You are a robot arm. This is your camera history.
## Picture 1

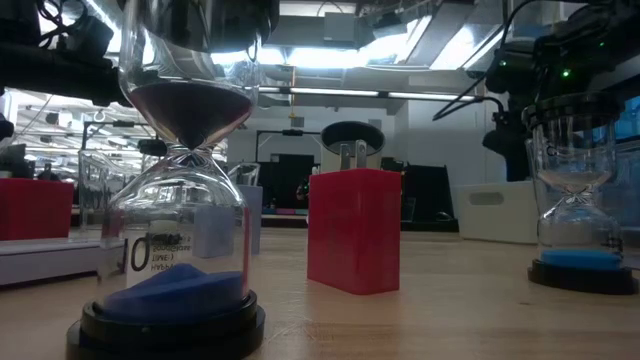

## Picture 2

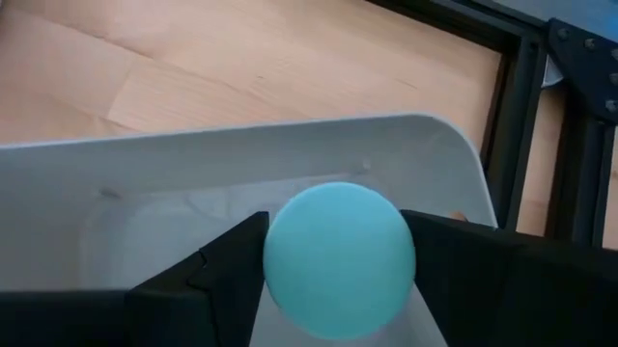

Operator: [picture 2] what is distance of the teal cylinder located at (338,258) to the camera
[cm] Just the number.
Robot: 8.6
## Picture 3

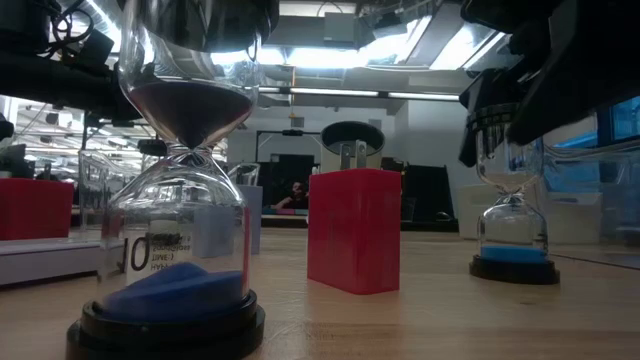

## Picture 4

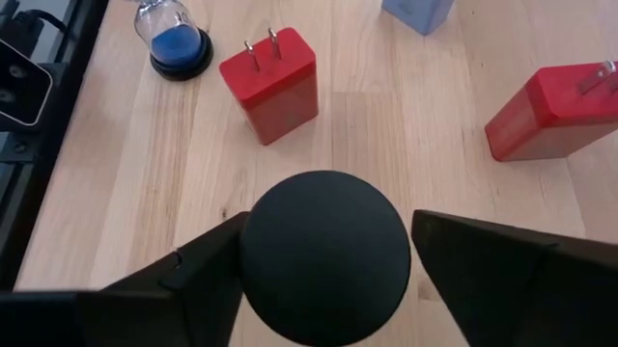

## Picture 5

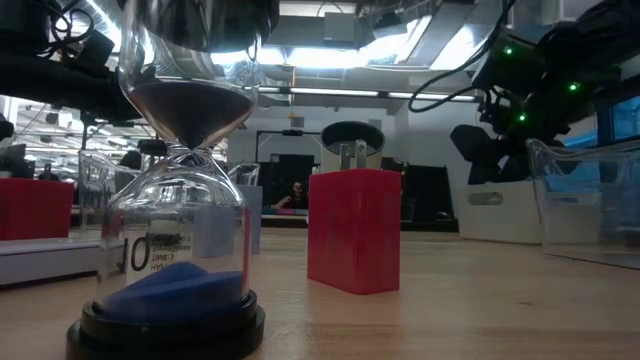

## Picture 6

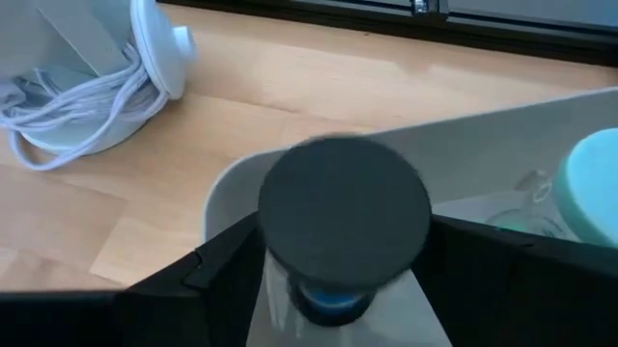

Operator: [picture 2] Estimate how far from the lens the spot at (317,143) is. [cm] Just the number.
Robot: 13.5
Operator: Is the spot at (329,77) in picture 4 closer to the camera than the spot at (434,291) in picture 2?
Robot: no
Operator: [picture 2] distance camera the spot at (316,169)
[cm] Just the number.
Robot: 18.0
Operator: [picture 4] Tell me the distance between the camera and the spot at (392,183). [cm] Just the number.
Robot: 18.8
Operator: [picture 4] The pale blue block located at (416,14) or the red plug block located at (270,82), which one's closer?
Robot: red plug block
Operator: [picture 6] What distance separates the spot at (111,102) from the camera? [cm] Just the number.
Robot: 18.8
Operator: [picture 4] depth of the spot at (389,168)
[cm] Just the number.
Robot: 19.2
